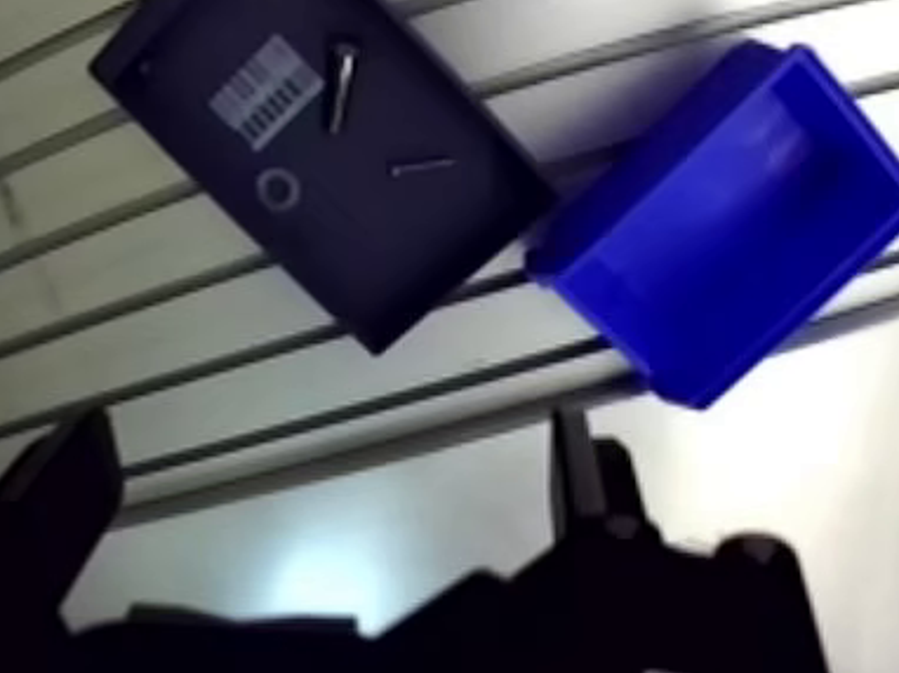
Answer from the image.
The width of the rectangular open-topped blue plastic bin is 117 millimeters.
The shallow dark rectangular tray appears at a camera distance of 459 millimeters.
